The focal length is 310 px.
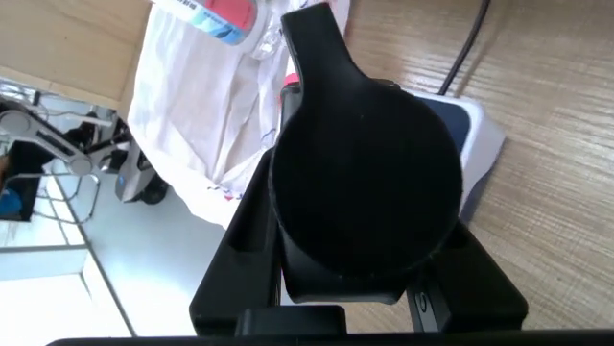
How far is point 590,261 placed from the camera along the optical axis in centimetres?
16.9

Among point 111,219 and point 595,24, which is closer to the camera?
point 595,24

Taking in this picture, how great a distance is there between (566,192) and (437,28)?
15.1 cm

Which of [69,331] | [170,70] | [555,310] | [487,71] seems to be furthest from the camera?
[69,331]

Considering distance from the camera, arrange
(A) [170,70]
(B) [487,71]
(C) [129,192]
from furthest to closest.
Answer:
(C) [129,192] > (A) [170,70] > (B) [487,71]

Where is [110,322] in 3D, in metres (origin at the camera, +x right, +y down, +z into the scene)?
(-1.263, 0.975, 1.992)

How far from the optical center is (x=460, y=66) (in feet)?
0.748

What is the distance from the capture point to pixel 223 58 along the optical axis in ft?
1.241

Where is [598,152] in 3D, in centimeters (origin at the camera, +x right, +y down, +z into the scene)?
(16.4, -1.0, 17.4)

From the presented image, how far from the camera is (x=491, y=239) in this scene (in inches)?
7.85

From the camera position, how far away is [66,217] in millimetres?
2699

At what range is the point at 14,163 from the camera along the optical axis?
2.156 m

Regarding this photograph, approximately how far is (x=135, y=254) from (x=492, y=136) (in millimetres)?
2223

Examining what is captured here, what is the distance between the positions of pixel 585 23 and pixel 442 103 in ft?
0.364

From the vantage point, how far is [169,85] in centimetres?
36.9

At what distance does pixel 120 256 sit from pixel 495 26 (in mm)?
2432

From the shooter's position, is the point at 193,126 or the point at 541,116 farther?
the point at 193,126

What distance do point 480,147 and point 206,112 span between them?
31.5cm

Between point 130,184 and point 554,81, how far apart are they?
182.1cm

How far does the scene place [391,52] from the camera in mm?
271

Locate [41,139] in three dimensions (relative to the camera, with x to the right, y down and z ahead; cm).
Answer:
(-127.2, -14.9, 148.4)

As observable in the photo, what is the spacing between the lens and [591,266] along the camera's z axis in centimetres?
16.9

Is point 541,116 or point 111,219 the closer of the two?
point 541,116
